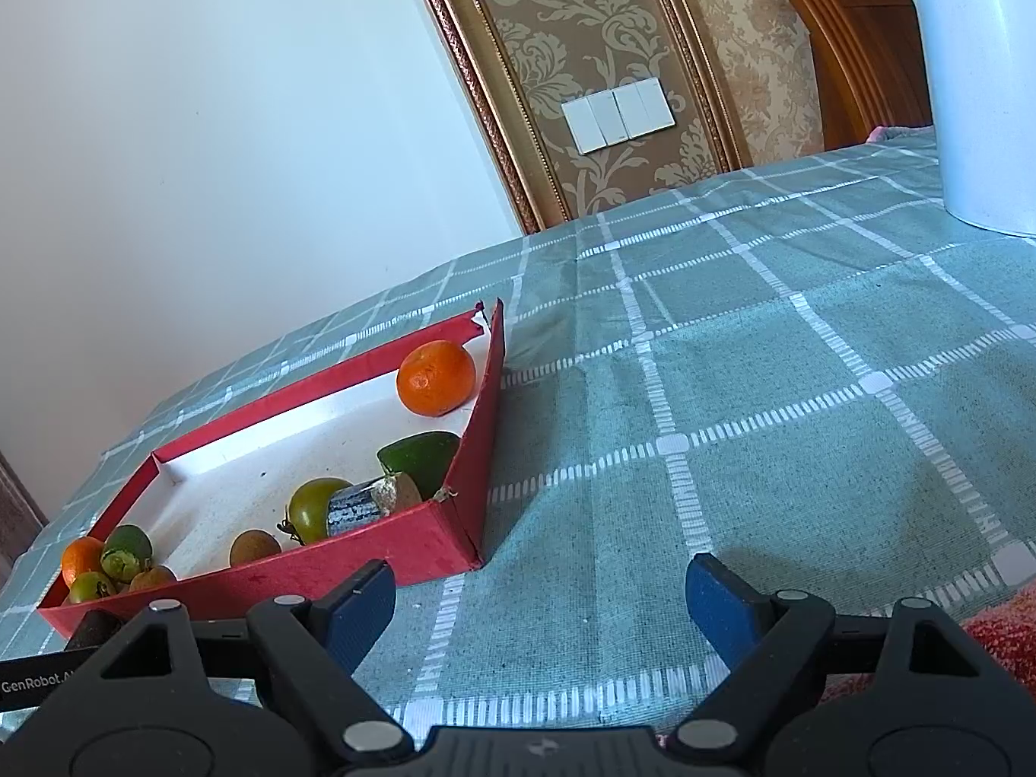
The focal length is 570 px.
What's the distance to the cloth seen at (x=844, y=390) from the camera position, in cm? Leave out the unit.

21.0

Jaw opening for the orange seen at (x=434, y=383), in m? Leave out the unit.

0.047

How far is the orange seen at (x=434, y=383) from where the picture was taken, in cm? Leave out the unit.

30.6

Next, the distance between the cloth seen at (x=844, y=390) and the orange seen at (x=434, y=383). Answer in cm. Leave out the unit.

20.6

